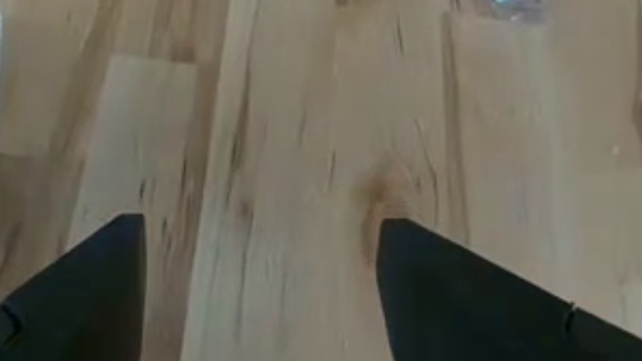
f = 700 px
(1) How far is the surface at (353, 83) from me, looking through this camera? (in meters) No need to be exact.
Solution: Depth: 0.28 m.
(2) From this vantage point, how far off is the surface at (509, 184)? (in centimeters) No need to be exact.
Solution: The surface at (509, 184) sits about 27 cm away.
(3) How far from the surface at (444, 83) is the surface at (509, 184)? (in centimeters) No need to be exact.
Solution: Approximately 5 cm.
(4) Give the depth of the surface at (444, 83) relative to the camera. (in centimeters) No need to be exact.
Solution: 29 cm.
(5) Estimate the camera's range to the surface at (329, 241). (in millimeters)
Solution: Roughly 249 mm from the viewpoint.
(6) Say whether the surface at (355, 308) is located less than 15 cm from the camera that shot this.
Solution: No
